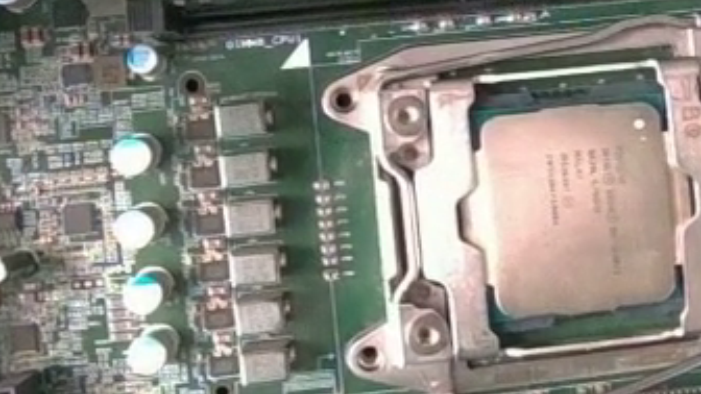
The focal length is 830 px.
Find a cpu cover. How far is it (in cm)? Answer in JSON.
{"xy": [422, 203], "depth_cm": 17.4}
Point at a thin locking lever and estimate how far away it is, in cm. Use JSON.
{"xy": [643, 382], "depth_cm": 18.0}
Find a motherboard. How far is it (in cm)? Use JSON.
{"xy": [7, 203], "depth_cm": 17.5}
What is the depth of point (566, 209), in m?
0.17
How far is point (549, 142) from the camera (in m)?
0.17
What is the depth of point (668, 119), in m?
0.18
